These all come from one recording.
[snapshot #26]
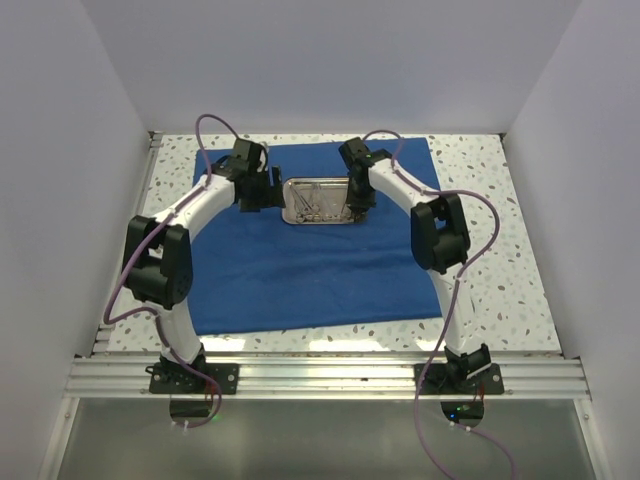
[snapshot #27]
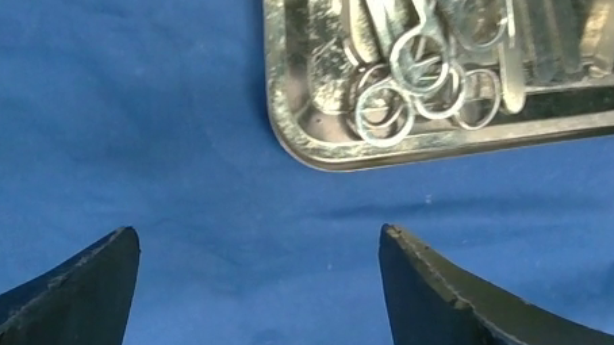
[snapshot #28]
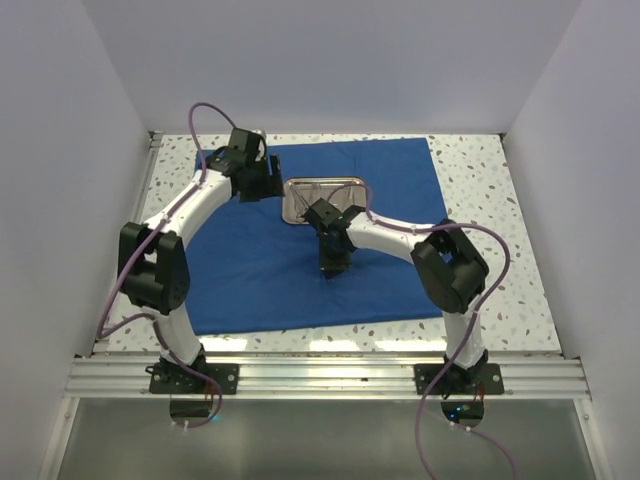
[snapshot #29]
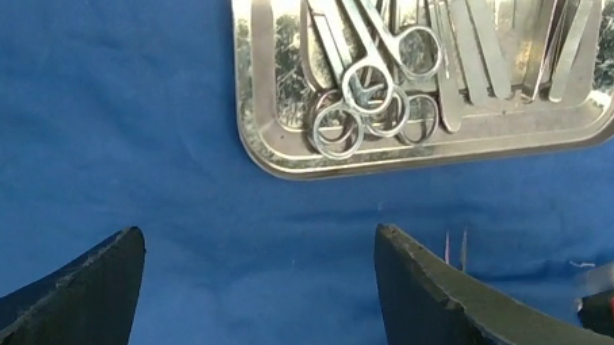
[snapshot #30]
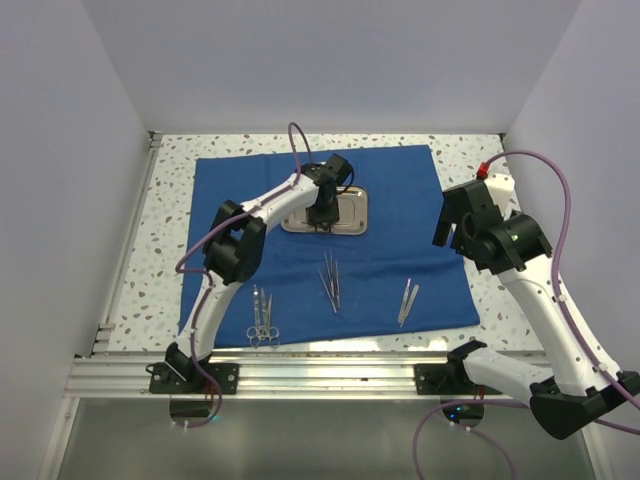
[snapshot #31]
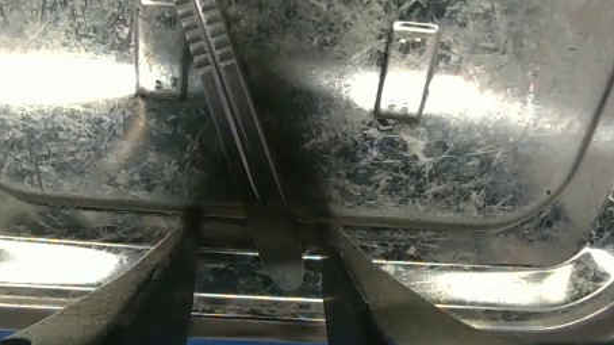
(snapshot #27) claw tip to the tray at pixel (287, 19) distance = 95 millimetres
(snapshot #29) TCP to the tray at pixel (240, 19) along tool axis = 126 millimetres
